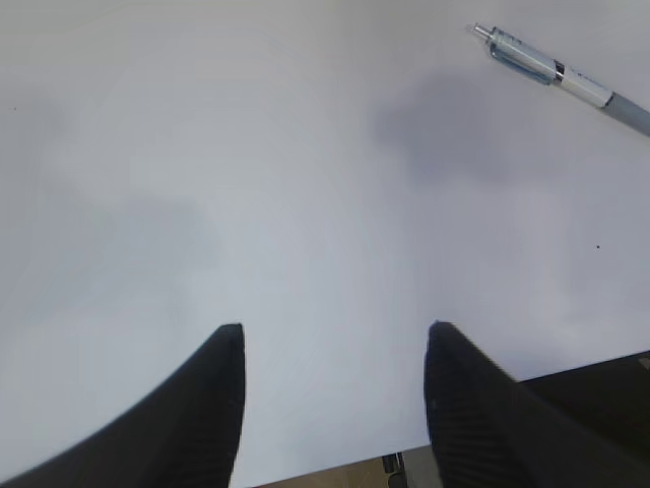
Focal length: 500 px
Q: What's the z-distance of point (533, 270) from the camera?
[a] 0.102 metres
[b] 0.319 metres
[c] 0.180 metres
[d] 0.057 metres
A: [b] 0.319 metres
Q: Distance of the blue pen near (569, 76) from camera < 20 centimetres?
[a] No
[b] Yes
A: [a] No
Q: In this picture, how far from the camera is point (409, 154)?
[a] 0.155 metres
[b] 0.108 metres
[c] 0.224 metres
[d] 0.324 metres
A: [d] 0.324 metres
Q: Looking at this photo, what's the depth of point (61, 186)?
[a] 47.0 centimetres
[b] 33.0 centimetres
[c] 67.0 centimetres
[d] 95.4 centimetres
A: [b] 33.0 centimetres
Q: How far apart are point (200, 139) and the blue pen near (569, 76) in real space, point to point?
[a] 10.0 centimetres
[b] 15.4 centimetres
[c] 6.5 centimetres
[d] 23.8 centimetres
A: [d] 23.8 centimetres
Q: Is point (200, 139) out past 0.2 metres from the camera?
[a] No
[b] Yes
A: [b] Yes
